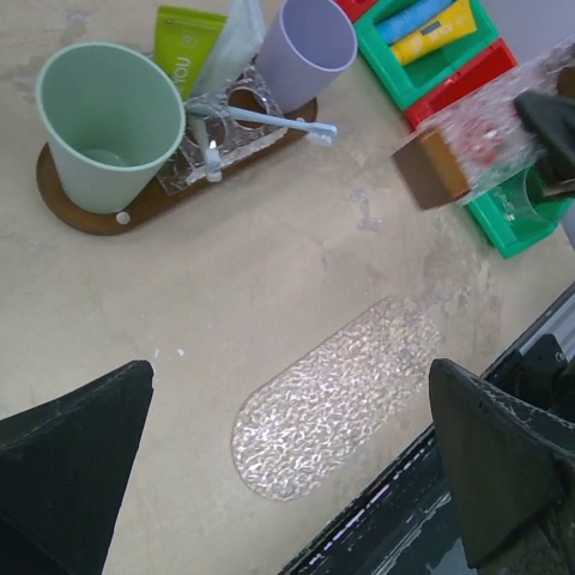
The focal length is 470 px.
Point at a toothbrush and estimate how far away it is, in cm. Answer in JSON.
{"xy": [321, 132], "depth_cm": 37.3}
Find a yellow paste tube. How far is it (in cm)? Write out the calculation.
Position in the image: (448, 26)
Edges: (428, 22), (441, 47)
Size in pixels = sqrt((441 - 428)^2 + (47 - 22)^2) = 28 px
Physical size ≈ 3.6 cm
Depth = focal length * physical size / size in pixels = 470 * 3.6 / 28 = 60.4 cm
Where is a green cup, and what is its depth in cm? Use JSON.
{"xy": [110, 108], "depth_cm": 35.1}
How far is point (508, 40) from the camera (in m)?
0.71
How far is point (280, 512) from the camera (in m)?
0.46
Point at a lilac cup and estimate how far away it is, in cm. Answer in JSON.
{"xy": [310, 42], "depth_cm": 45.3}
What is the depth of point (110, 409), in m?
0.12
